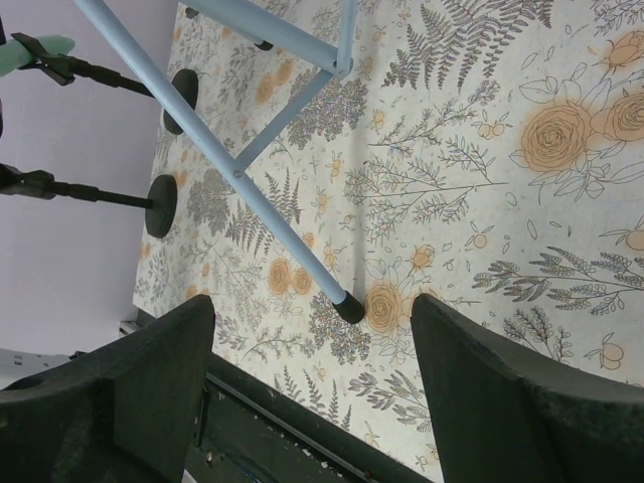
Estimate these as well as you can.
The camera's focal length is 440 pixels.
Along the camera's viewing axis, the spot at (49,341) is 767 mm out.
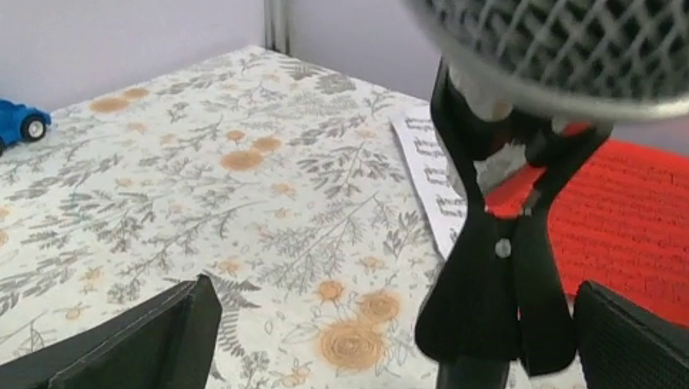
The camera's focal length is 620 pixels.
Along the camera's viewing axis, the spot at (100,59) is 729 mm out.
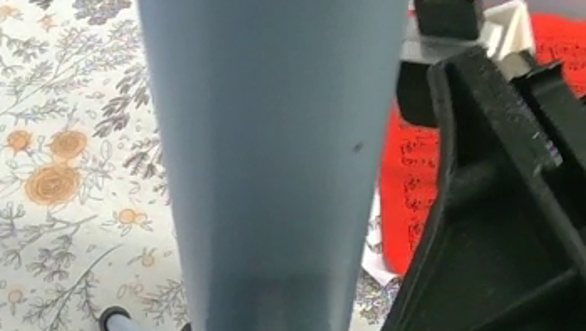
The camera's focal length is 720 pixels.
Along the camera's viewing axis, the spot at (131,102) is 587 mm out.
